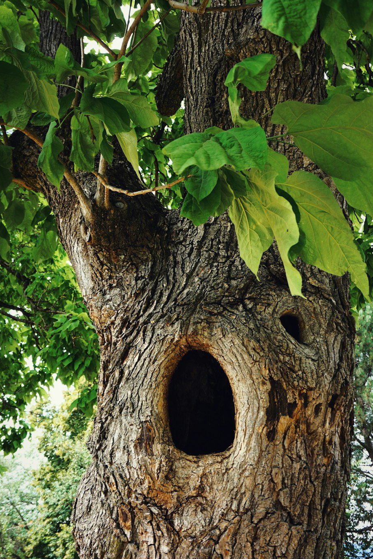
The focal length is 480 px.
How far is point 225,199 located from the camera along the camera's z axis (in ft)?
2.79

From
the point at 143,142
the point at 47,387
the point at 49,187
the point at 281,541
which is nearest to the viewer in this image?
the point at 281,541

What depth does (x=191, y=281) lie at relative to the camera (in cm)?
181

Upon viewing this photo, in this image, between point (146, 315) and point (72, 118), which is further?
point (146, 315)

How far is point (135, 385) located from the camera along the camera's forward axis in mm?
1661

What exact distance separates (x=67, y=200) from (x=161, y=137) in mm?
1438

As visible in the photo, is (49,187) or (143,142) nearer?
(49,187)

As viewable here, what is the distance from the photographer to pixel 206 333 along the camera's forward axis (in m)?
1.63

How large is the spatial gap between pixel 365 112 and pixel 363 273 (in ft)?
0.96

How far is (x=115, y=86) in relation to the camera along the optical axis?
96cm

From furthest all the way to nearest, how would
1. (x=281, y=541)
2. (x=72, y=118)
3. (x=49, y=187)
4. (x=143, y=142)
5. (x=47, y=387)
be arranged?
(x=47, y=387) → (x=143, y=142) → (x=49, y=187) → (x=281, y=541) → (x=72, y=118)

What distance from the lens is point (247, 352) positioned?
1.55 m

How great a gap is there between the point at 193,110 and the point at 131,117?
3.62 feet

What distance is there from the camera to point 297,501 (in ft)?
4.69

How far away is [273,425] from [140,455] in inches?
17.2

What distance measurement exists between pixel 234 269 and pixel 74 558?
19085mm

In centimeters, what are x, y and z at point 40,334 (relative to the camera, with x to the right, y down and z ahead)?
(-171, 65, 560)

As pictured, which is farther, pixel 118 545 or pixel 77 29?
pixel 77 29

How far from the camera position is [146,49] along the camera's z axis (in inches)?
57.9

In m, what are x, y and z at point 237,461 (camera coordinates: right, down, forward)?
(0.16, 0.56, 1.46)

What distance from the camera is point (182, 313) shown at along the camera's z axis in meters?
1.71

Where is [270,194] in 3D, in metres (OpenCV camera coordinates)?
(0.13, -0.14, 0.75)

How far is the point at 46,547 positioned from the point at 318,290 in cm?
1962
